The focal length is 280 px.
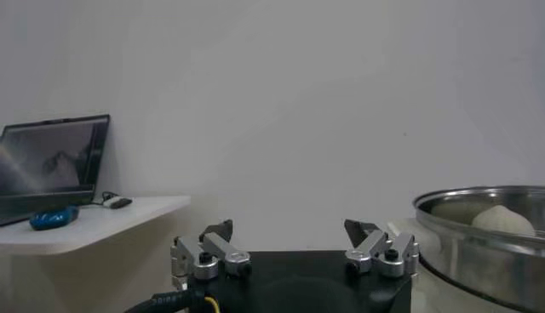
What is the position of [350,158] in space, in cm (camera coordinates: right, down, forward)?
(17.2, -0.1, 64.2)

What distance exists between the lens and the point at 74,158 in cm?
73.1

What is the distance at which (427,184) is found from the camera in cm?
61.3

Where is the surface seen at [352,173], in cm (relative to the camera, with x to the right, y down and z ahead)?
(17.8, 3.2, 64.2)

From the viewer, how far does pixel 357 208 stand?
25.37 inches

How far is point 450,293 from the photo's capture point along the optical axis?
0.31 meters

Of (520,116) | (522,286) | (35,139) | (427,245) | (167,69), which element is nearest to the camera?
(522,286)

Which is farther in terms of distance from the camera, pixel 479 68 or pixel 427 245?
pixel 479 68

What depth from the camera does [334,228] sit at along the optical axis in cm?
65.7

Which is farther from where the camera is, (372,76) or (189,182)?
(189,182)

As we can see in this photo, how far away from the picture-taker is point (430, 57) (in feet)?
1.97

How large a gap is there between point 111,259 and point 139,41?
61.0 centimetres

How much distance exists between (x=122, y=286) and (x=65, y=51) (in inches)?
26.79

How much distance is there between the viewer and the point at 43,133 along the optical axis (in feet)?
2.54

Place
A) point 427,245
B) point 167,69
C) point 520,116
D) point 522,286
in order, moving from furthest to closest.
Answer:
point 167,69
point 520,116
point 427,245
point 522,286

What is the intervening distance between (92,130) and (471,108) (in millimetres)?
925

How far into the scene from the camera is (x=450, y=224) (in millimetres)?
301

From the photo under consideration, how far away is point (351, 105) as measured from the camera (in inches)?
25.05

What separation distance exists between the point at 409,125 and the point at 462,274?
0.39 m

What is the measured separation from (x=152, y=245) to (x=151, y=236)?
0.02 m

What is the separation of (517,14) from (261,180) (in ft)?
2.11

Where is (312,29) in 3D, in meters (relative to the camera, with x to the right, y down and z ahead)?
(0.085, -0.301, 0.645)

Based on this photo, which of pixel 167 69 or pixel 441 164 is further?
pixel 167 69
